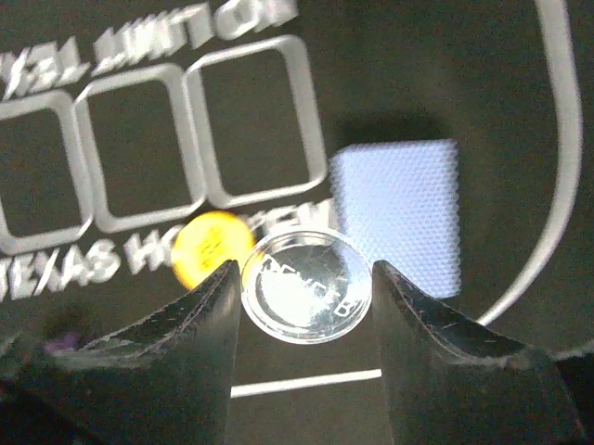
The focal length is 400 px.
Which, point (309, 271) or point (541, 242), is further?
point (541, 242)

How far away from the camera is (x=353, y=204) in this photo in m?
0.23

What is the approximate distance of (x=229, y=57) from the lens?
0.827ft

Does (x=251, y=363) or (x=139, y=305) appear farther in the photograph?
(x=139, y=305)

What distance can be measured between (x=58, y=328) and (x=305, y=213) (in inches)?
7.55

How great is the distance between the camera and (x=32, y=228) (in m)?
0.28

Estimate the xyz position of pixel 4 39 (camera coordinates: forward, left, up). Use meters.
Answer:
(0.270, 0.195, 0.122)

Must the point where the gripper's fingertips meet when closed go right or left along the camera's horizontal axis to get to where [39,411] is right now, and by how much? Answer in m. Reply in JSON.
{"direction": "left", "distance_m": 0.024}

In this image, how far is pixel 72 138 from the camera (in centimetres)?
27.0

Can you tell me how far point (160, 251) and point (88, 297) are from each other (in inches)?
2.43

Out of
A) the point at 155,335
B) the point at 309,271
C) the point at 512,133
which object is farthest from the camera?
the point at 512,133

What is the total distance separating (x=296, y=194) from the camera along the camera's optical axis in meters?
0.25

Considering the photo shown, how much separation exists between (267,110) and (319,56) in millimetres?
46

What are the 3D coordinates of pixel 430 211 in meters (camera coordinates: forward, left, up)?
(0.231, -0.078, 0.006)

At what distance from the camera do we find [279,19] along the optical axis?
0.808 feet

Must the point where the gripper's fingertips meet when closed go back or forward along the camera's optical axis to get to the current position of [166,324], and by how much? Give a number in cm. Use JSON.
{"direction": "back", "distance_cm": 6.2}

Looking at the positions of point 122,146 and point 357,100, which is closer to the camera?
point 357,100

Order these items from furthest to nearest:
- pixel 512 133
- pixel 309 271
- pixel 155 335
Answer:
pixel 512 133 > pixel 309 271 > pixel 155 335

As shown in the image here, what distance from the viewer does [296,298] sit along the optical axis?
0.484 feet

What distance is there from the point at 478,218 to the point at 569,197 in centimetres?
5.4

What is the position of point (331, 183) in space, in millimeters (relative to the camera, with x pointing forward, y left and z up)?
(250, -22, 25)

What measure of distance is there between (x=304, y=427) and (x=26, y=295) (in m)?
0.21

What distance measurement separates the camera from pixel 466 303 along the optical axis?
24.6 cm

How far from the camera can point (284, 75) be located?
0.25 m

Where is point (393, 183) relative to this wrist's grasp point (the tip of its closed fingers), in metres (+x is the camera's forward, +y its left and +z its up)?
(0.082, -0.053, 0.041)

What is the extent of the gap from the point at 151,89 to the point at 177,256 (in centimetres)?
11.0

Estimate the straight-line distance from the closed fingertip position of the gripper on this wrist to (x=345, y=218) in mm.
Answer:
93
